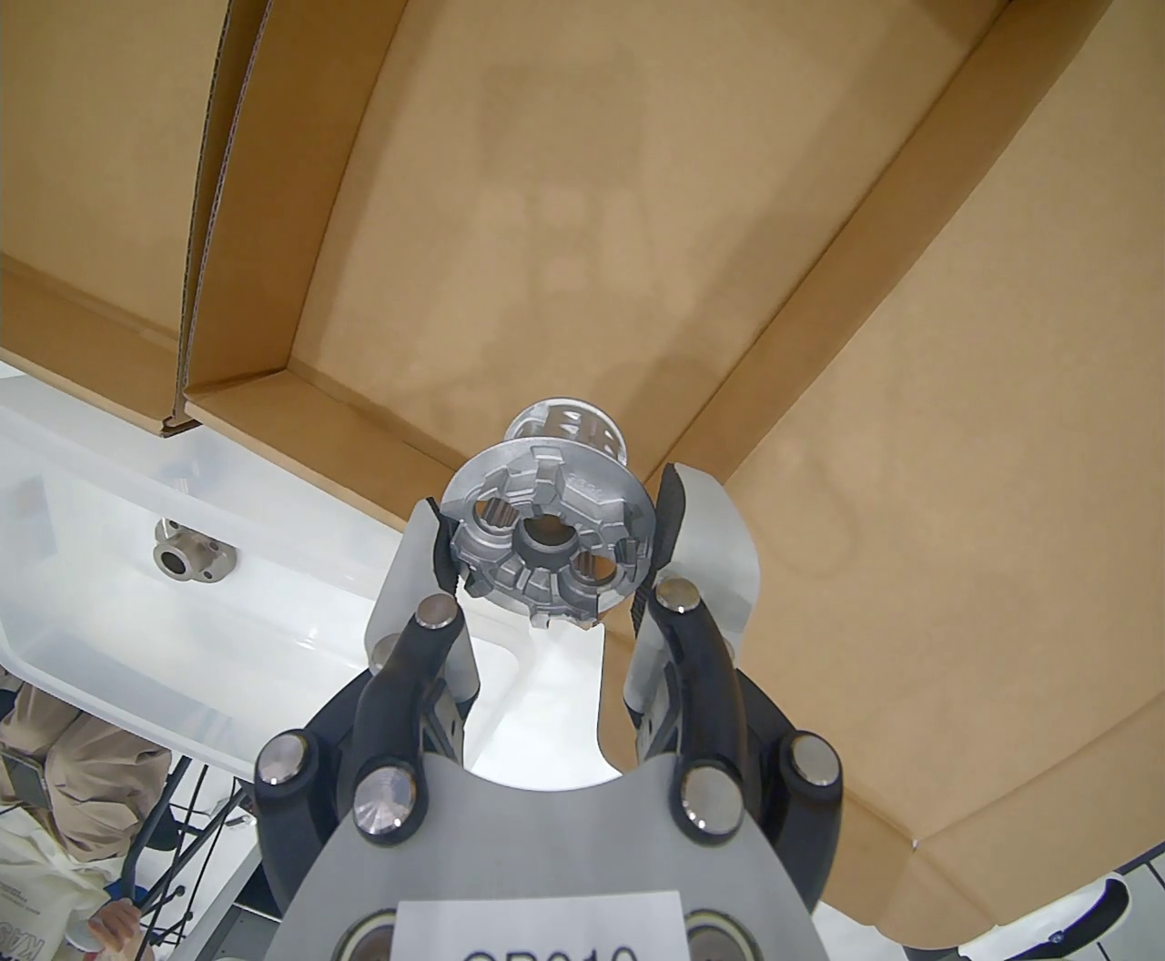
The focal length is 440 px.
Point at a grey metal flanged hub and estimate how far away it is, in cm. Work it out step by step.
Pixel: (556, 525)
Endpoints: (458, 561), (637, 480)
Size in pixels = sqrt((637 - 458)**2 + (561 - 480)**2) = 196 px
Real size ~ 4.8 cm
Distance = focal length * real size / size in pixels = 440 * 4.8 / 196 = 10.8 cm
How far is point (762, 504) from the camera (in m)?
0.177
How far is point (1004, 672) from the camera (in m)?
0.170
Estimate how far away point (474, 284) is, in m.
0.212
